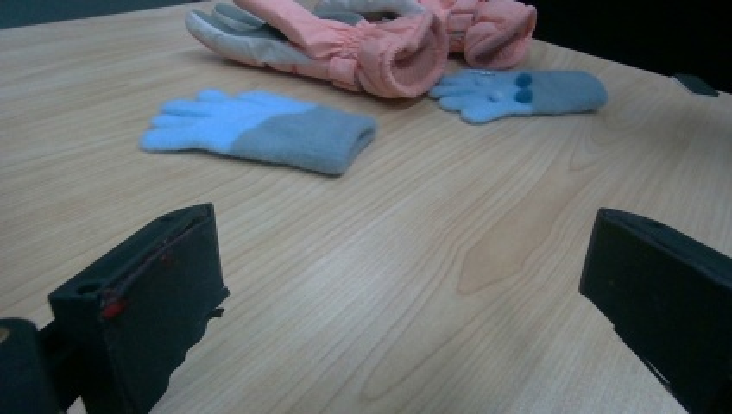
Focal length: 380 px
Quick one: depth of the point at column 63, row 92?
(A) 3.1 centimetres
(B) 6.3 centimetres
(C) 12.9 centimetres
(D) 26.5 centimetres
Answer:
(D)
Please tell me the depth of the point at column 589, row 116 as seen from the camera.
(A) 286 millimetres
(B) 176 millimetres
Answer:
(A)
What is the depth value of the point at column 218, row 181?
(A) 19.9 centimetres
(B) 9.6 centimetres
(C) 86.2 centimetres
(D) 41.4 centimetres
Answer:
(A)
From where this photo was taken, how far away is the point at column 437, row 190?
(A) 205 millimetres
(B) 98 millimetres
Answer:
(A)
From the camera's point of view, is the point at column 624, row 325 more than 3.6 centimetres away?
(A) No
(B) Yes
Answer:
(B)
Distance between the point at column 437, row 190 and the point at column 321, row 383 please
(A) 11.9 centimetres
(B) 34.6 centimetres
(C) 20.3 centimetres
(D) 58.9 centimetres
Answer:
(A)
